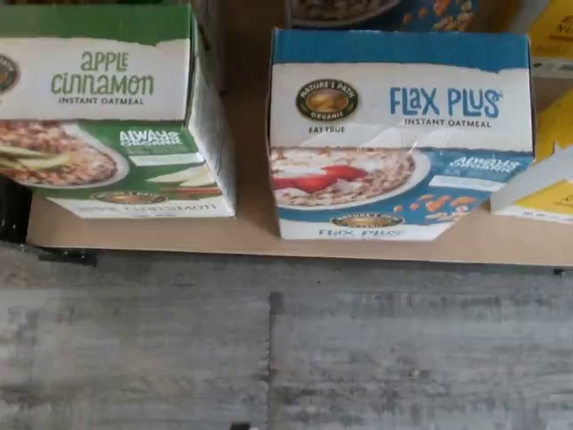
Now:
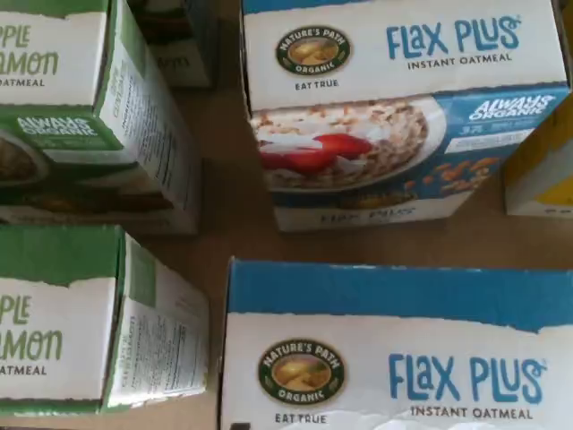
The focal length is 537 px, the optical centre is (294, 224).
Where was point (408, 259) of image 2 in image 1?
hidden
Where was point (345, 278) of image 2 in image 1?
[358, 40]
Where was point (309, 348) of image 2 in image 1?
[332, 86]
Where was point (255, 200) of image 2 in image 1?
hidden
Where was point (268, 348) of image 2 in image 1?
[302, 87]
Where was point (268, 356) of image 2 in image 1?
[302, 92]
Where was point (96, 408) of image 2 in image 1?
[181, 127]
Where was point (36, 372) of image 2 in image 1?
[136, 104]
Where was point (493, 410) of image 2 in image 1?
[462, 123]
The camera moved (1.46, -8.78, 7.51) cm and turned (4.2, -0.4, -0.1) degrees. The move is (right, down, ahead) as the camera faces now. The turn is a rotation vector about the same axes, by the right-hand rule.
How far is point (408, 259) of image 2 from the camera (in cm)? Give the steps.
In image 1: hidden, so can't triangulate
Estimated depth ≈ 39.6 cm
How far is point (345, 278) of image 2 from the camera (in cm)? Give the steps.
In image 1: (358, 40)
Lens distortion: small
Without the rotation = (358, 40) rotated by (-4.2, 0.4, 0.1) degrees = (361, 83)
Parallax in y = 83 - 278 = -195 px
Pixels from centre = 83 - 224 = -141 px
Depth = (focal length · move down - pixels from centre · move ahead) / parallax = (537 · (-8.78) - (-141) · 7.51) / (-195) = (-4714.86 - (-1058.91)) / (-195) = -3655.95 / (-195) = 18.7 cm
